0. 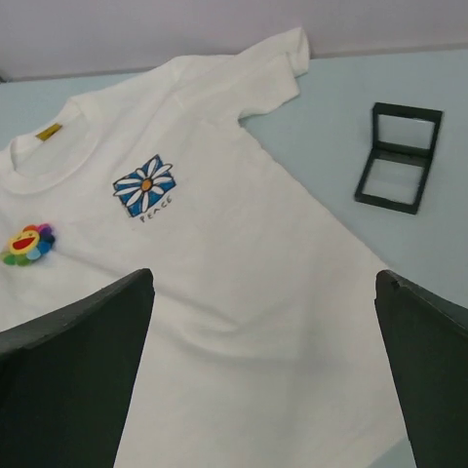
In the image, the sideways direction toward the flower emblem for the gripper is left.
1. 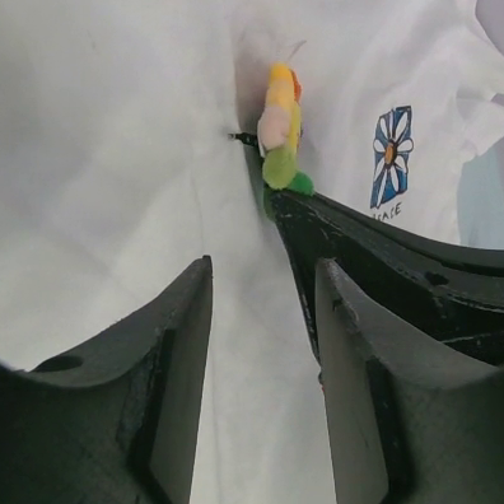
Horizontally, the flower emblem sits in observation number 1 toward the right.
